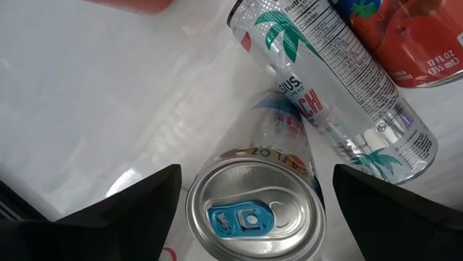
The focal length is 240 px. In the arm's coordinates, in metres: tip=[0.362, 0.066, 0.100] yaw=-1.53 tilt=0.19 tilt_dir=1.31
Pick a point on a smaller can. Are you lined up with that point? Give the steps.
Smaller can: at (409, 30)
Going straight down, the gripper lands at: (255, 173)
Gap right in the image ≈ 0.074 m
Gap up in the image ≈ 0.066 m
Image right, in the arm's axes = (cos(yaw), sin(yaw)) = (cos(-1.53), sin(-1.53)) = (0.041, -0.999)
Image up, in the arm's axes = (-sin(yaw), cos(yaw)) = (0.999, 0.041)
Move = gap right * image right + gap up * image up = 0.074 * (0.041, -0.999) + 0.066 * (0.999, 0.041) = (0.069, -0.071) m
New position = tip + move = (0.362, 0.066) + (0.069, -0.071) = (0.431, -0.005) m
Distance to move = sqrt(0.069^2 + (-0.071)^2) = 0.099 m
Lined up (within 0.02 m)? 0.099 >= 0.02, so no
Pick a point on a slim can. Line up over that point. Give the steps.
Slim can: at (293, 32)
Going straight down, the gripper lands at: (255, 173)
Gap right in the image ≈ 0.016 m
Gap up in the image ≈ 0.066 m
Image right, in the arm's axes = (cos(yaw), sin(yaw)) = (cos(-1.53), sin(-1.53)) = (0.041, -0.999)
Image up, in the arm's axes = (-sin(yaw), cos(yaw)) = (0.999, 0.041)
Move = gap right * image right + gap up * image up = 0.016 * (0.041, -0.999) + 0.066 * (0.999, 0.041) = (0.067, -0.013) m
New position = tip + move = (0.362, 0.066) + (0.067, -0.013) = (0.429, 0.053) m
Distance to move = sqrt(0.067^2 + (-0.013)^2) = 0.068 m
Already lined up (within 0.02 m)? 0.068 >= 0.02, so no
